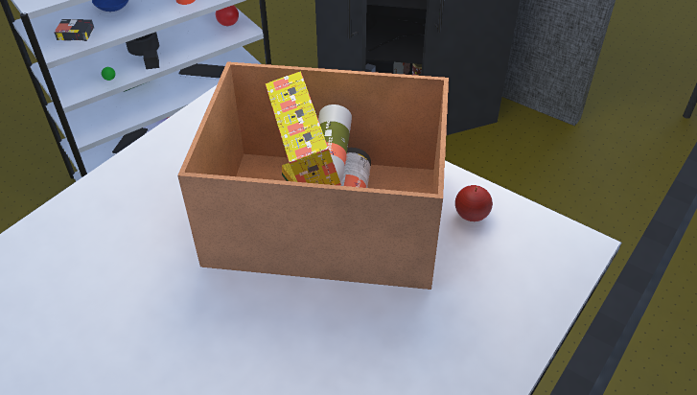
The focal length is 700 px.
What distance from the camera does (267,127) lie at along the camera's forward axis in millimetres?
1351

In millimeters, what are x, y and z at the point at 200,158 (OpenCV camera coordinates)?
(-240, -63, 1134)

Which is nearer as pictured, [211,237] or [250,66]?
[211,237]

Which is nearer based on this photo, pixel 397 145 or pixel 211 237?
pixel 211 237

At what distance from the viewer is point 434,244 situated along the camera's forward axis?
109.2 centimetres

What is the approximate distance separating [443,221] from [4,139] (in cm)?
198.7

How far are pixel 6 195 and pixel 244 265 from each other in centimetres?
157.4

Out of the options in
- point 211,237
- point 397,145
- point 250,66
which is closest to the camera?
point 211,237

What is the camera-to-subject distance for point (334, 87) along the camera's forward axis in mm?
1263

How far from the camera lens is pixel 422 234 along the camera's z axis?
1.079 m

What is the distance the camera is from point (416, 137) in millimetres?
1322

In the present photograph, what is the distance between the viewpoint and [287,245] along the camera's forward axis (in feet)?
3.741

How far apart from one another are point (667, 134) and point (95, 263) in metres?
2.176

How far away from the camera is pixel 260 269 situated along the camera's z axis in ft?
3.922

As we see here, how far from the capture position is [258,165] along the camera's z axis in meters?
1.387

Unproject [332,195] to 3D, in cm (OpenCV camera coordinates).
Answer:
(-2.4, -0.4, 104.2)

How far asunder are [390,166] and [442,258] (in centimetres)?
24.7

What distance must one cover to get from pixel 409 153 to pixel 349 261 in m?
0.303

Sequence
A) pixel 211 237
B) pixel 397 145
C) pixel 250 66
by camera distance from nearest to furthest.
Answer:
pixel 211 237 < pixel 250 66 < pixel 397 145

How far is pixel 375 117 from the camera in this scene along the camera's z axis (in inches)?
51.18

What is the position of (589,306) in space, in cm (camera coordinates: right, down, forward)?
(71.3, 32.3, 206.3)

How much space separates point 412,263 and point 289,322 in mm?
222
